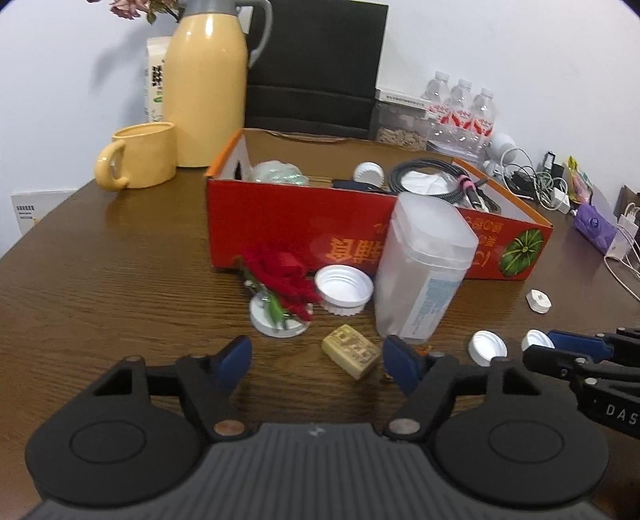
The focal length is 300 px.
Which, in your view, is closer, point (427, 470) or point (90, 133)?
point (427, 470)

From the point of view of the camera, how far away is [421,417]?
0.209 ft

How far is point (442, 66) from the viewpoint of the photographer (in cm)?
53.9

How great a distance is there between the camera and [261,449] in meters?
0.052

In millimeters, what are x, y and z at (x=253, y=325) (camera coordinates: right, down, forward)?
(-42, 38, 191)

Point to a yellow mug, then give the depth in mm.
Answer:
(140,156), 324 mm

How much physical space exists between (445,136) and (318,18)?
14.97 inches

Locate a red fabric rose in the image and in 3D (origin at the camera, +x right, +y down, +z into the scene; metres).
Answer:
[284,275], at (-0.020, 0.005, 0.175)

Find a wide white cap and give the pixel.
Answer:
(343,289)

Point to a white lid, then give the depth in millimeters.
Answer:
(279, 324), 181 millimeters

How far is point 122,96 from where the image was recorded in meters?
0.548

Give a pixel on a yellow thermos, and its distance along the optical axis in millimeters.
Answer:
[206,88], 356 millimeters

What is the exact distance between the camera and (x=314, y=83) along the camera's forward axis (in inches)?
19.07

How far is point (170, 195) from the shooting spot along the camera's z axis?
336 mm

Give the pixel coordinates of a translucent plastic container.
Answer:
[423, 272]

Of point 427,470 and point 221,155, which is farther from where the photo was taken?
point 221,155

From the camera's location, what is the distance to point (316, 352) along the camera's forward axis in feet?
0.591

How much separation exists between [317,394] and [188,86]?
42.7 cm

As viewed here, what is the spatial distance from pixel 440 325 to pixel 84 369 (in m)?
0.252

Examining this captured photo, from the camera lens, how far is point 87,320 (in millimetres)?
167

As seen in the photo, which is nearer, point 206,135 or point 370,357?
point 370,357

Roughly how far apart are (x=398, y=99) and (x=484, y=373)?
1.669ft

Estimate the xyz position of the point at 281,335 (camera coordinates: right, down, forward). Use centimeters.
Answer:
(-2.3, 4.2, 18.2)
